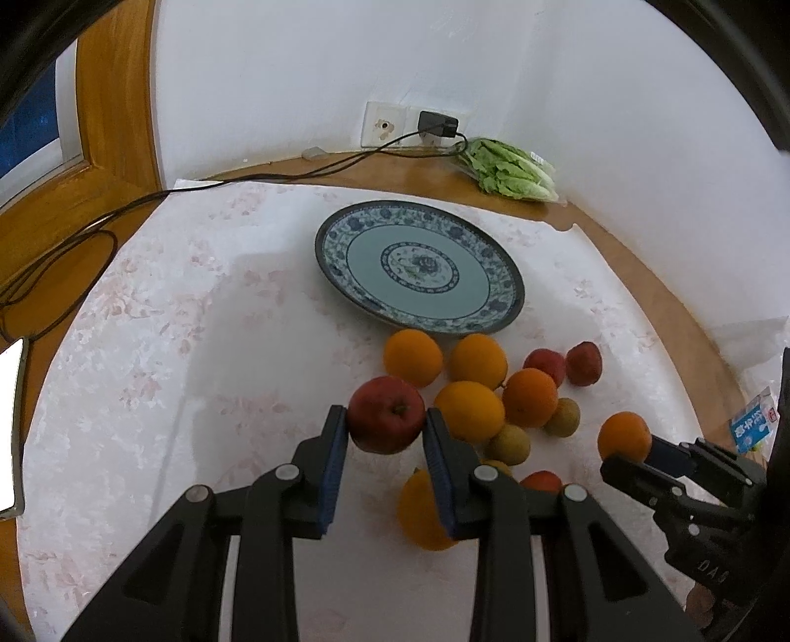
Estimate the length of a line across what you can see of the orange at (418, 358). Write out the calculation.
Actual size ~ 3.3 cm
Edges: (386, 343), (441, 369)
Size in pixels = sqrt((441 - 386)**2 + (369 - 343)**2) = 61 px
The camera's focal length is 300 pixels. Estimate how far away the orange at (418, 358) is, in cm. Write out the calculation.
Distance from the camera = focal length * actual size / size in pixels = 300 * 3.3 / 61 = 16.2 cm
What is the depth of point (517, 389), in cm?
15.8
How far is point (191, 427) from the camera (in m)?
0.133
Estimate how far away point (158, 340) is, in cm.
16.0
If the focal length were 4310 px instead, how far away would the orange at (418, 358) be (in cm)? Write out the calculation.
Distance from the camera = focal length * actual size / size in pixels = 4310 * 3.3 / 61 = 233.2 cm
